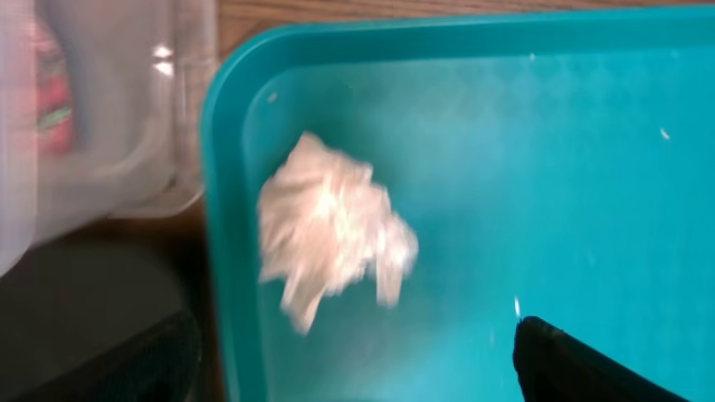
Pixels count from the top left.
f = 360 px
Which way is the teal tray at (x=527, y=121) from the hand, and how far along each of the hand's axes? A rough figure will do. Right by 8 centimetres, up by 3 centimetres and forward by 10 centimetres
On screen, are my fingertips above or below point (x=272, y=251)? Below
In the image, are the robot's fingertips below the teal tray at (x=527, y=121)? Yes
